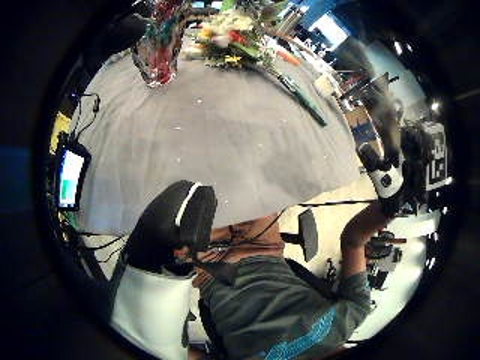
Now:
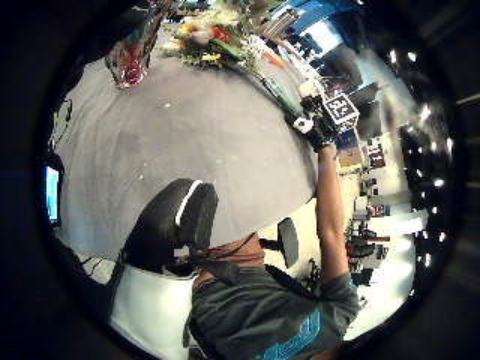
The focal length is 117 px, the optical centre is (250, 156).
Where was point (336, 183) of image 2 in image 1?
[355, 173]
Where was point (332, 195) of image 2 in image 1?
moved
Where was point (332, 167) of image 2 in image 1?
moved
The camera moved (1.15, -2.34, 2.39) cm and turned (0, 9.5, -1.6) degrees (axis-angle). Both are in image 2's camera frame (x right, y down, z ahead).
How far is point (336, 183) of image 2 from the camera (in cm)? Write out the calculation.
Same point in image 1: (355, 173)
Lens distortion: too large to triangulate
Estimated depth ≈ 28.3 cm
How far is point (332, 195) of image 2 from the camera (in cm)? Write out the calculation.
Same point in image 1: it moved, so can't triangulate
Estimated depth ≈ 27.2 cm
